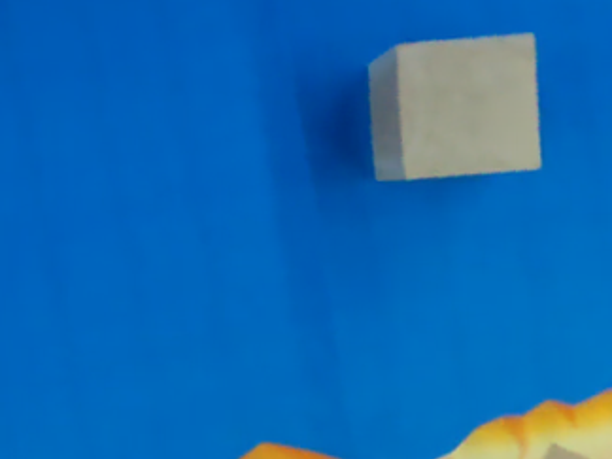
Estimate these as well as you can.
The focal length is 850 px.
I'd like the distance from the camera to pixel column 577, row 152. I'd estimate 0.457 m.
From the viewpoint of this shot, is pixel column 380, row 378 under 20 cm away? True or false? false
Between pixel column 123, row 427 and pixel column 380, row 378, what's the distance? Just about 0.137 m.
